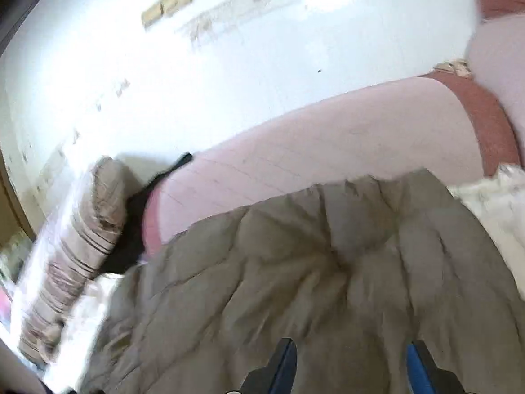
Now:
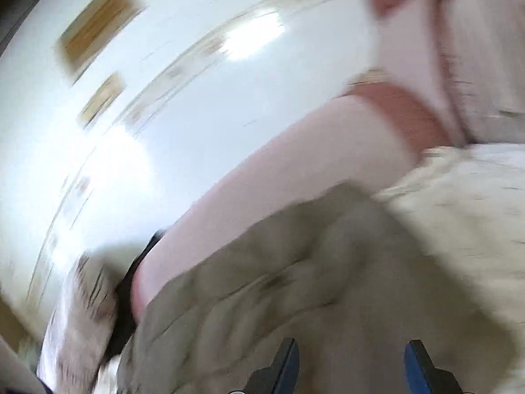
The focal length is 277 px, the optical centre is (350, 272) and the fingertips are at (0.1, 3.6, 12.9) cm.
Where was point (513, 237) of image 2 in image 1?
out of view
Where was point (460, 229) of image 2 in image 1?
[520, 259]
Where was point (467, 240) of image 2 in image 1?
out of view
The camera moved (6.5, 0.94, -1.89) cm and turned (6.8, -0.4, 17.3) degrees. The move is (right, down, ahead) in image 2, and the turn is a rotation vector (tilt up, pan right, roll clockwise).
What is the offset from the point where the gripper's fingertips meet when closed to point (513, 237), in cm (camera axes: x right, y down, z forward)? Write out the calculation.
Same point in image 1: out of view, so can't triangulate
Estimated depth ≈ 24.7 cm
Right of the camera ≈ 16.6 cm
Down from the camera ≈ -3.7 cm
From the fingertips = (right, down, depth) - fingertips = (16.6, -3.7, 24.7) - (0.1, 3.6, 12.9) = (16.5, -7.3, 11.8) cm
Would the fingertips close on that exact spot? no
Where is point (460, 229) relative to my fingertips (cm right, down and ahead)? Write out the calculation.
Same point in image 1: (520, 259)
Lens distortion: too large to triangulate
Estimated depth ≈ 30.0 cm
Right of the camera ≈ 12.6 cm
Down from the camera ≈ -5.0 cm
From the fingertips = (right, down, depth) - fingertips = (12.6, -5.0, 30.0) - (0.1, 3.6, 12.9) = (12.5, -8.6, 17.1) cm
Would the fingertips close on that exact spot? no
